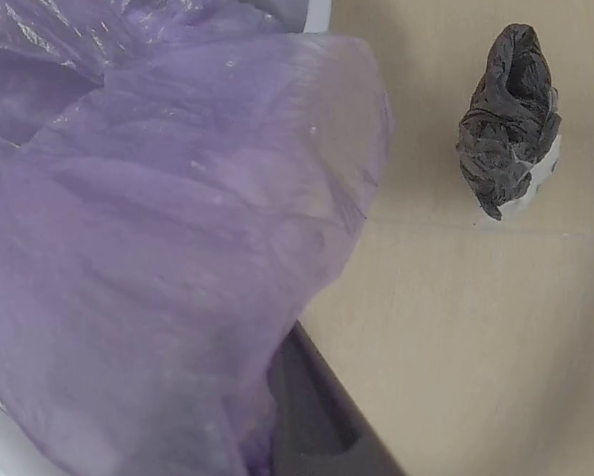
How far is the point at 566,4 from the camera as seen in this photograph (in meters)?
0.36

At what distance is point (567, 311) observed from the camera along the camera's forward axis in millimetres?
393

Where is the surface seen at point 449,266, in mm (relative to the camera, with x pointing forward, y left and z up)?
(392, -159, -34)

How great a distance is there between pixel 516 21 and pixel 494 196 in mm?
243

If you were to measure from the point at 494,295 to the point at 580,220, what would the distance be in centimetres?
13.4

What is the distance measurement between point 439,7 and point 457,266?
29.0 cm

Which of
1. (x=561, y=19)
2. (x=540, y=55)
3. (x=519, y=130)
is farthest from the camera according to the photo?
(x=561, y=19)

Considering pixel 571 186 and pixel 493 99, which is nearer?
pixel 493 99

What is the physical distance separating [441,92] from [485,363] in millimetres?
297

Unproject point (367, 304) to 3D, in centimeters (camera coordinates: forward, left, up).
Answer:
(39.7, -7.2, -7.0)

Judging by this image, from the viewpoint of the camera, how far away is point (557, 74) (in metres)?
0.37

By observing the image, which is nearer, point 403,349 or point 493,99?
point 493,99

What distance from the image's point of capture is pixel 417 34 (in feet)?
1.22

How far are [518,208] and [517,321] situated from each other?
0.12 m

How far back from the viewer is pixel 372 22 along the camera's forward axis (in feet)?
1.22

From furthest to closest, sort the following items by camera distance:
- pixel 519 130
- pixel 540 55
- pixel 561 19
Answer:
pixel 561 19 → pixel 519 130 → pixel 540 55

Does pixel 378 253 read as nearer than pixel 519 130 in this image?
No

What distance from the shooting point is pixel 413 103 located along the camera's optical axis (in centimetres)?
37.8

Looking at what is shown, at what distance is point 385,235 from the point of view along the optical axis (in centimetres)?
39.1

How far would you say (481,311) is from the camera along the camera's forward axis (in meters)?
0.40

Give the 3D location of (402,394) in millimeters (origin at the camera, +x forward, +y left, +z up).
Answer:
(405, -113, -171)

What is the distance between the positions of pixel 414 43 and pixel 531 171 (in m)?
0.20

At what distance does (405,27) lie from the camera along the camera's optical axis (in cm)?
37.1
